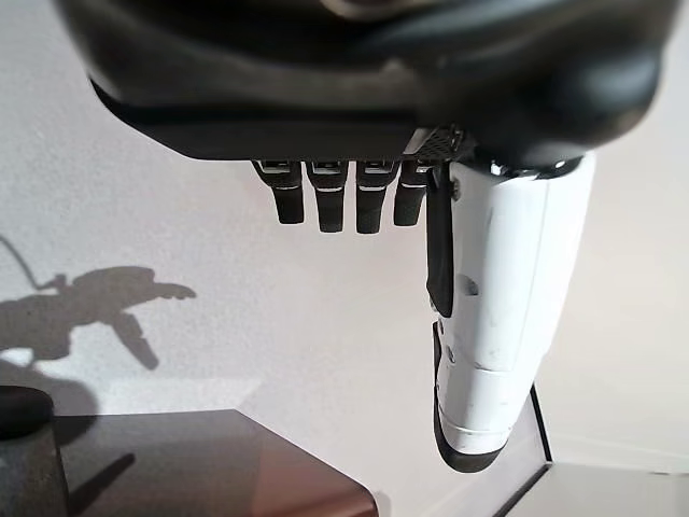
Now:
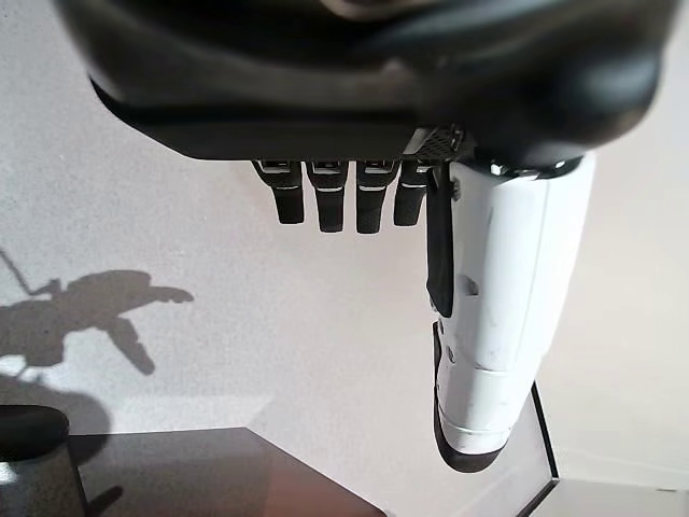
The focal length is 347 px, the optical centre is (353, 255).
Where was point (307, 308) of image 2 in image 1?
[298, 293]
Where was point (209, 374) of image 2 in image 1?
[198, 357]
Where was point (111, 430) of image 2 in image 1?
[97, 411]
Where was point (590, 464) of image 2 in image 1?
[583, 448]
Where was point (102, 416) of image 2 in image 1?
[88, 397]
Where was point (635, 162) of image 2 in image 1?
[633, 146]
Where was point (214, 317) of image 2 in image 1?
[203, 300]
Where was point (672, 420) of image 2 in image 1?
[665, 405]
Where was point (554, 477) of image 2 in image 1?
[548, 461]
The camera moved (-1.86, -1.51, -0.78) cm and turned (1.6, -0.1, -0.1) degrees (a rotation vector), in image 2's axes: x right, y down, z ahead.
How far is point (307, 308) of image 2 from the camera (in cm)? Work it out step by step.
Same point in image 1: (298, 293)
Lens distortion: small
With the camera's turn undone = (298, 293) rotated by (-1.6, 0.1, 0.1) degrees = (298, 303)
Shift in x = 298 - 307 = -9 px, too small to triangulate
Estimated depth ≈ 82.5 cm
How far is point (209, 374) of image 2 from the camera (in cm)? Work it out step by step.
Same point in image 1: (198, 357)
Lens distortion: small
With the camera's turn undone = (198, 357) rotated by (-1.6, 0.1, 0.1) degrees = (197, 367)
Shift in x = 197 - 209 = -12 px
Pixels from centre = 197 - 353 = -156 px
Depth = (focal length * move right - pixels from centre * move ahead) / shift = (347 * (-1.86) - (-156) * (-0.78)) / (-12) = (-645.42 - 121.68) / (-12) = -767.1 / (-12) = 63.9 cm
